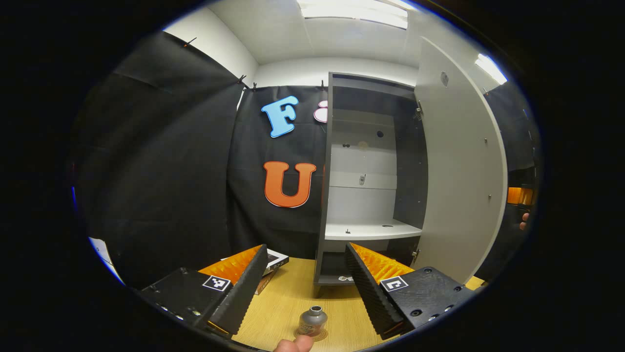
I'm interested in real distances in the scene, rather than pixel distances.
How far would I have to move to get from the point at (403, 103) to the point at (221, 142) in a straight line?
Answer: 99.6 centimeters
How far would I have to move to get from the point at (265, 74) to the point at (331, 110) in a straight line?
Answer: 153.2 centimeters
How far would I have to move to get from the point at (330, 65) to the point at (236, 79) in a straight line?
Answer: 97.8 centimeters
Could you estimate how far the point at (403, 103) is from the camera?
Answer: 51.1 centimeters
